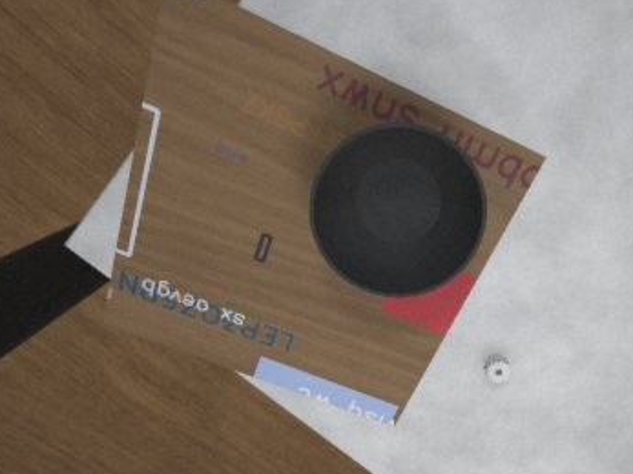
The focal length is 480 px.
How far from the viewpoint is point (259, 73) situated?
1.168 ft

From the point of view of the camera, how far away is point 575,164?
1.094 ft

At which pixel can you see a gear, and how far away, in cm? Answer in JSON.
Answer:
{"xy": [497, 369], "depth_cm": 37.9}

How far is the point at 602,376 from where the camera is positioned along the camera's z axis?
1.237ft

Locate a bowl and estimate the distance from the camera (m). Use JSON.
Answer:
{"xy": [398, 210], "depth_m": 0.362}

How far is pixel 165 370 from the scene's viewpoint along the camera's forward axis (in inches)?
62.88

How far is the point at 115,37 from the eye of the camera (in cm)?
130.7

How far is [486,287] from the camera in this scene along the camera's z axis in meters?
0.37
